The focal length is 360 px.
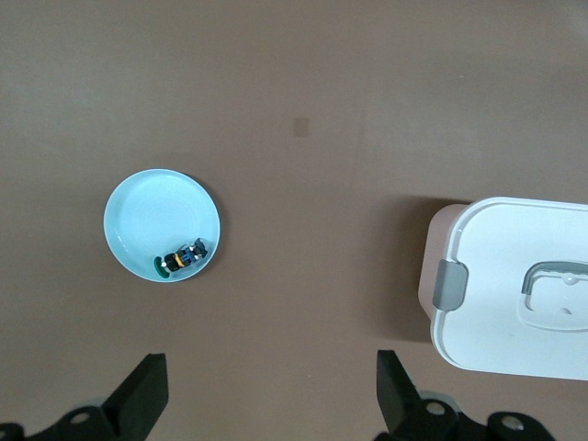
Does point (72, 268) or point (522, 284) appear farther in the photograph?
point (72, 268)

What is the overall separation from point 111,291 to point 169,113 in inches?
12.37

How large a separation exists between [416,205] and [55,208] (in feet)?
1.939

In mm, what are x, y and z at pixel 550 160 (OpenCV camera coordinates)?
(416, -105, 578)

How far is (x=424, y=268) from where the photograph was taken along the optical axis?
22.37 inches

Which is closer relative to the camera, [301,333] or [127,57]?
[127,57]

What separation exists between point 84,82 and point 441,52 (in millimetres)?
553

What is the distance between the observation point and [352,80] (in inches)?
21.68

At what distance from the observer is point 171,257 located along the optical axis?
0.559 meters

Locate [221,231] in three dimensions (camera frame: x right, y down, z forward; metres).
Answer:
(-0.124, 0.013, 0.588)

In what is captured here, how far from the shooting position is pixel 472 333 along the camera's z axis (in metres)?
0.464

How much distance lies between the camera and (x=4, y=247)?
0.585 m

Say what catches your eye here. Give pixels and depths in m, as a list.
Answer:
- plate (155, 209): 0.578 m

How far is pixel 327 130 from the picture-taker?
56.3 centimetres

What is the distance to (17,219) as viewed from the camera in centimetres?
57.7

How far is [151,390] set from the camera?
5.24 inches

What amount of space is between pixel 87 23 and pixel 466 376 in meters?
0.857
